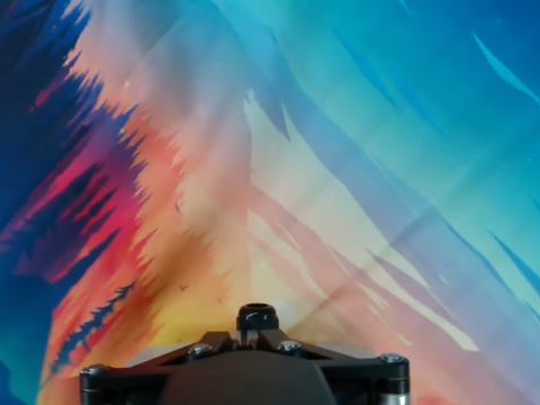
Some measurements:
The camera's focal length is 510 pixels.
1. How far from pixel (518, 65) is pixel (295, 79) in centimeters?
14.6
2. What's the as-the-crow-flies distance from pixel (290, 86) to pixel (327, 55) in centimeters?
3.1
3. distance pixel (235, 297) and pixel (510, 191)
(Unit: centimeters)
20.0
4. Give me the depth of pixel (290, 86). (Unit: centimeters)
34.3
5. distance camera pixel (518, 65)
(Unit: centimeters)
34.3
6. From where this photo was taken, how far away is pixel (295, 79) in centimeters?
34.2
